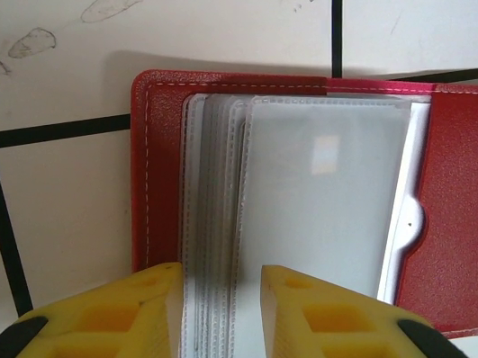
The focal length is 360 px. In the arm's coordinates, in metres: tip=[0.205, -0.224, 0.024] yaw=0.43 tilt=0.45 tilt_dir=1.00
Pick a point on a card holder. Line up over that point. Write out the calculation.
Card holder: pixel (462, 211)
Where the gripper would land: (222, 281)
Offset right in the picture ≈ 0.101 m
Offset up in the picture ≈ 0.002 m
Picture right, in the arm's axes = (cos(yaw), sin(yaw)) = (cos(0.43), sin(0.43)) = (0.909, 0.417)
Picture up, in the arm's axes = (-sin(yaw), cos(yaw)) = (-0.417, 0.909)
Move = offset right × picture right + offset up × picture up = 0.101 × (0.909, 0.417) + 0.002 × (-0.417, 0.909) = (0.091, 0.044) m
New position = tip + move = (0.205, -0.224) + (0.091, 0.044) = (0.296, -0.180) m
Distance to move = √(0.091² + 0.044²) = 0.101 m
Lined up already (within 0.02 m)? 0.101 ≥ 0.02, so no
